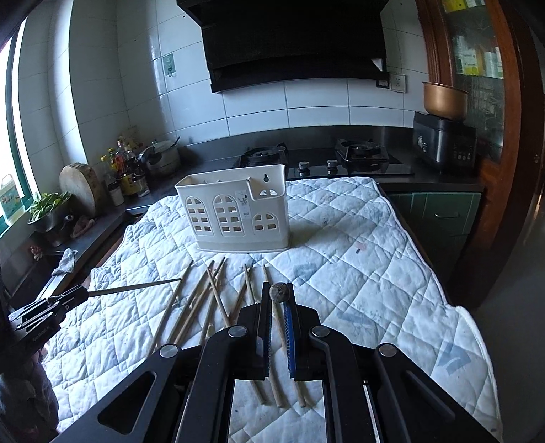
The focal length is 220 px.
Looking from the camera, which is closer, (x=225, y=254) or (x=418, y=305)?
(x=418, y=305)

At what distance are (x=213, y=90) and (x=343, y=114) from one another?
0.68m

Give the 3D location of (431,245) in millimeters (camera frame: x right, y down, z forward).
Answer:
(676, 90, 750)

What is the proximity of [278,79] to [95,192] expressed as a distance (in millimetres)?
985

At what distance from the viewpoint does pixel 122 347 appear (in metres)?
0.24

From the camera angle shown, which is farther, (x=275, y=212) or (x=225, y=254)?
(x=225, y=254)

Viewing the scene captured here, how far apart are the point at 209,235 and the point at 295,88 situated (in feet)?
3.09

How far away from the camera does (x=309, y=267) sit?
350 millimetres

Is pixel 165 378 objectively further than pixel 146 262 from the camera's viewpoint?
No

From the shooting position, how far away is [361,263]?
33.8 cm

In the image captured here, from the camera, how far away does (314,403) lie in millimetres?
168

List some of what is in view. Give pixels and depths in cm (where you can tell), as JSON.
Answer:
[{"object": "dark cooker", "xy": [444, 142], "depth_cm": 61.3}, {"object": "gas stove", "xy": [311, 160]}]

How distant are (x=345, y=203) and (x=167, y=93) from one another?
3.802 ft

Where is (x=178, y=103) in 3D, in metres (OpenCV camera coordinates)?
(-0.535, -0.681, 1.038)

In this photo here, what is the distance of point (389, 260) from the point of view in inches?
13.06

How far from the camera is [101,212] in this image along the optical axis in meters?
0.83

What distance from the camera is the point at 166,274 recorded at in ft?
1.25

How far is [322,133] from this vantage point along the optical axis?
106.7 cm
